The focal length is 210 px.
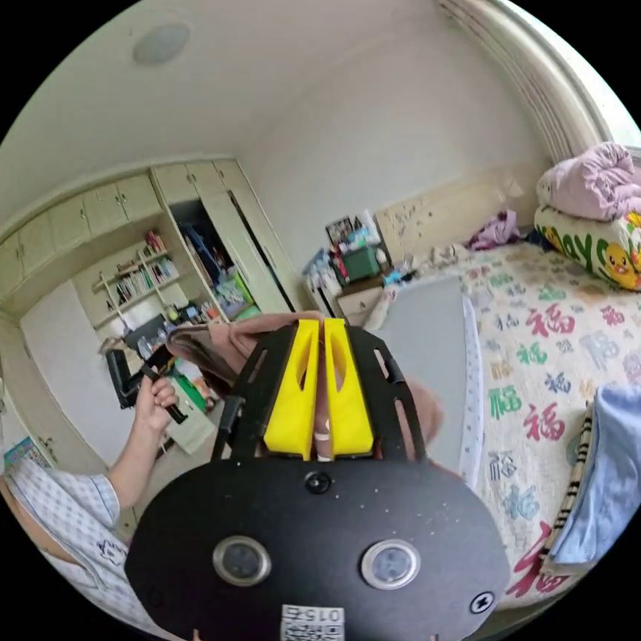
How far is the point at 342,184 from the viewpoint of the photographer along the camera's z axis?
2.255 meters

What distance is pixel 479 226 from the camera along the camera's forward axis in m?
1.603

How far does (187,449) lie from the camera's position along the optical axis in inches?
68.26

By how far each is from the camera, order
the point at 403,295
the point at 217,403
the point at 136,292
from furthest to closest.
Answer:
the point at 217,403 → the point at 136,292 → the point at 403,295

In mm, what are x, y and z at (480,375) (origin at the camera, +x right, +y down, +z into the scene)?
(566, 192, 586)

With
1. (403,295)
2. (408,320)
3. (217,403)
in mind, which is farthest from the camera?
(217,403)

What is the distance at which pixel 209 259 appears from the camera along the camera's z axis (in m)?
2.348

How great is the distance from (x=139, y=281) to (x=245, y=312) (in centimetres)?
146.7

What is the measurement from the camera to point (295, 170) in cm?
241.7

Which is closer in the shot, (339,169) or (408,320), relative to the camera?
(408,320)

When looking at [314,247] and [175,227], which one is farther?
[314,247]

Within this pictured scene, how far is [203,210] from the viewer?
235.2 centimetres

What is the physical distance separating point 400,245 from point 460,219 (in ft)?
2.463

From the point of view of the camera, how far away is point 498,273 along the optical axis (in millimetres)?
1071

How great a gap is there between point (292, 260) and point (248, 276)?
83.9cm

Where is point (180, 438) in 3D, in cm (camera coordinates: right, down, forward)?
(-151.3, 126.5, 170.9)

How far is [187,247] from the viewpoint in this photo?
2.108 m

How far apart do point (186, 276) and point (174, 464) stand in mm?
2333

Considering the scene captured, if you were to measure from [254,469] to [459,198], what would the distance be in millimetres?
2504

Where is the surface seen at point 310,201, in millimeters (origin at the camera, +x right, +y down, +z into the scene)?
(-138, -1630, 2558)

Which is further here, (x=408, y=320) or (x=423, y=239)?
(x=423, y=239)

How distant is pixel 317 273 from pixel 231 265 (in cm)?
118.6

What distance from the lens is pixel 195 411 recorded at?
192.6 centimetres
